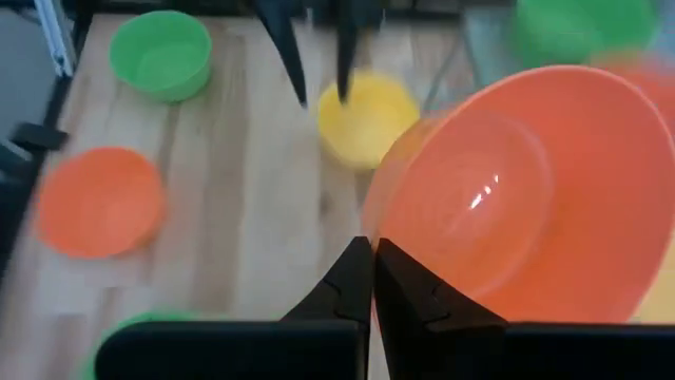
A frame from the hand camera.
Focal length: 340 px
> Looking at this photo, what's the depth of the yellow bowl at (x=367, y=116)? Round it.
Close to 44 cm.
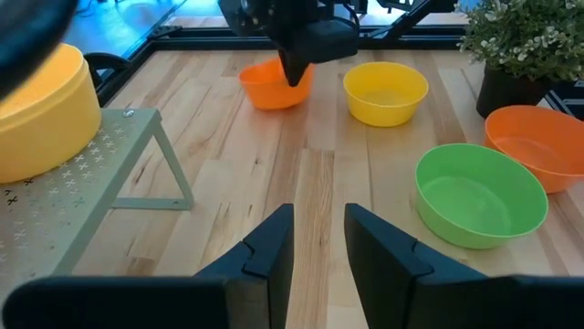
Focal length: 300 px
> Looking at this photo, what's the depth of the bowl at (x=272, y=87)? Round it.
Close to 44 cm.
